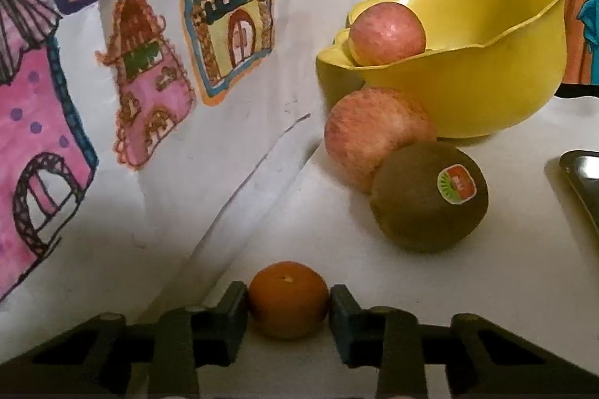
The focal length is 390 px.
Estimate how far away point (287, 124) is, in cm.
25.1
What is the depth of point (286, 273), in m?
0.146
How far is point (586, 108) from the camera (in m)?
0.335
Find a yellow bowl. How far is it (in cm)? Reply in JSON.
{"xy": [493, 63], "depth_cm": 20.0}
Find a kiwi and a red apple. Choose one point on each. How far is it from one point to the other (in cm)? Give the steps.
Kiwi: pixel (429, 201), depth ≈ 17.0 cm
Red apple: pixel (373, 123), depth ≈ 21.1 cm
Difference in the image plane ≈ 4.7 cm
Depth difference = 21.1 − 17.0 = 4.1 cm
Total distance = √(difference in the image plane² + depth difference²) = √(4.7² + 4.1²) = 6.2 cm
